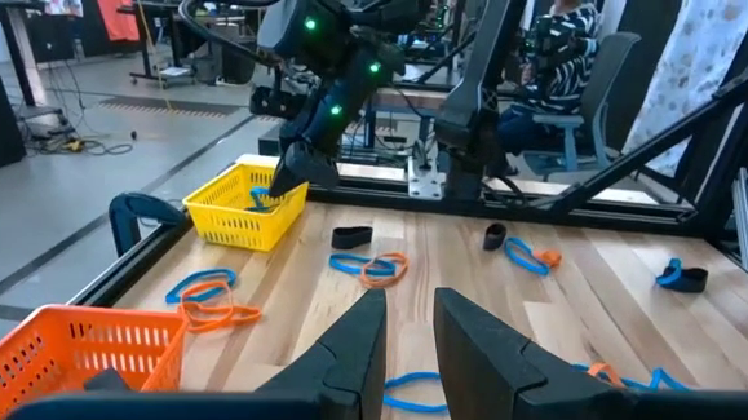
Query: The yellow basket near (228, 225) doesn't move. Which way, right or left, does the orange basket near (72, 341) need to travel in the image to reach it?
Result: Right
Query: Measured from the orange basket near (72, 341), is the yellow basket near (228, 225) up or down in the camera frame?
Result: Up
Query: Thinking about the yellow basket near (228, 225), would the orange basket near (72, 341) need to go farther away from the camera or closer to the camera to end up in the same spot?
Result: Farther
